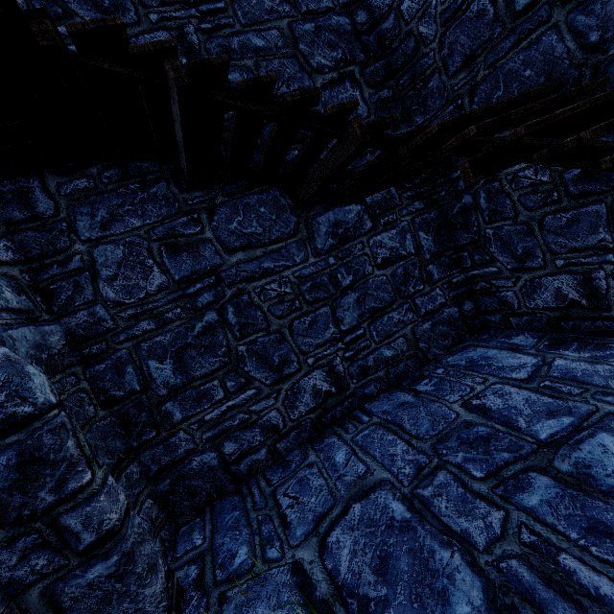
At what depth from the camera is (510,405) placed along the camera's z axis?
362cm

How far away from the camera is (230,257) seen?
14.2ft

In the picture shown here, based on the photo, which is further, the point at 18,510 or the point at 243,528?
the point at 243,528

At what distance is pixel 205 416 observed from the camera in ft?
13.8

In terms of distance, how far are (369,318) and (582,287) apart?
2.81 m

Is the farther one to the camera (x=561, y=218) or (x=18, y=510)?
(x=561, y=218)

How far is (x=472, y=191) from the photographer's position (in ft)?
15.8

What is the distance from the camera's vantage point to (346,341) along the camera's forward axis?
16.1 feet

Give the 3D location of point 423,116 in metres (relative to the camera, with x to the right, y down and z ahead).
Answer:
(1.88, -3.07, 4.95)

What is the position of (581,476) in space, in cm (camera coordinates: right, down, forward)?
(226, 139, 252)

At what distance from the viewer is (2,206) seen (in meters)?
3.44

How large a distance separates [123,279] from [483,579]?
15.0 ft

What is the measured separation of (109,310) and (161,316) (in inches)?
23.5

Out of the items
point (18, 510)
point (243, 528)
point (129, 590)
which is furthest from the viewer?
point (243, 528)

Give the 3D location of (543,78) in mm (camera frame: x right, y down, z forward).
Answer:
(2660, -2574, 3453)

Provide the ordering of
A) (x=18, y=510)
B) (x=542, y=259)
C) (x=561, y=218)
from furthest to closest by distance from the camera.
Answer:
1. (x=542, y=259)
2. (x=561, y=218)
3. (x=18, y=510)

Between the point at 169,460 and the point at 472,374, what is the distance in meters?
4.41

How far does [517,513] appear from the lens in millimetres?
2459

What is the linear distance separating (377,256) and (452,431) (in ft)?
9.08

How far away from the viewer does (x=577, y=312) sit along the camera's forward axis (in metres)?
4.23

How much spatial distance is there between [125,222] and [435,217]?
480 centimetres

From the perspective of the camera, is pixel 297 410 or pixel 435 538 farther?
pixel 297 410

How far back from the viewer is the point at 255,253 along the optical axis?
4434mm
